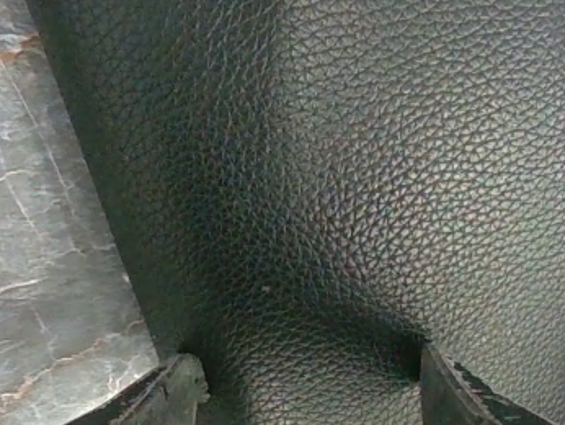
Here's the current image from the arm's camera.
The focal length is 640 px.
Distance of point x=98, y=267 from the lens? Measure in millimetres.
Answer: Looks like 145 mm.
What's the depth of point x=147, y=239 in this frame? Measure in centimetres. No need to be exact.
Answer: Approximately 13 cm.
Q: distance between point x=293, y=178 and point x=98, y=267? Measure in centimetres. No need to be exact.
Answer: Roughly 5 cm.
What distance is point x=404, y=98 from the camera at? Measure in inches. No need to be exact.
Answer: 5 in or so.
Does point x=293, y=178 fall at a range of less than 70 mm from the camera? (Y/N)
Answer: N
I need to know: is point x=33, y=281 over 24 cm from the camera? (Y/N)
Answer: N
